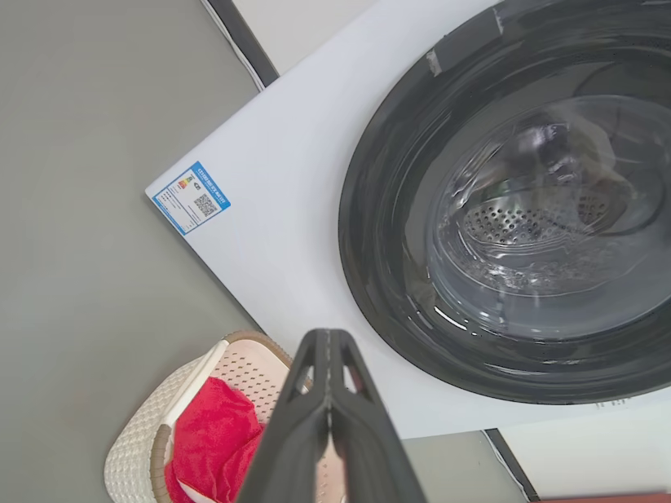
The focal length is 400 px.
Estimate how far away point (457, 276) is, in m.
0.51
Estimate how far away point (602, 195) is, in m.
0.43
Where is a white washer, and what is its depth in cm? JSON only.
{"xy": [249, 194], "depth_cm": 49.8}
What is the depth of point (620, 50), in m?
0.32
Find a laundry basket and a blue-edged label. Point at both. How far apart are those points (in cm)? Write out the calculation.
Laundry basket: at (246, 359), depth ≈ 50.9 cm
Blue-edged label: at (192, 200), depth ≈ 52.9 cm
Gap in the image plane ≈ 22.3 cm
Depth gap = 52.9 - 50.9 = 2.0 cm
Straight-line distance = √(gap in the image plane² + depth gap²) = √(22.3² + 2.0²) = 22.4 cm
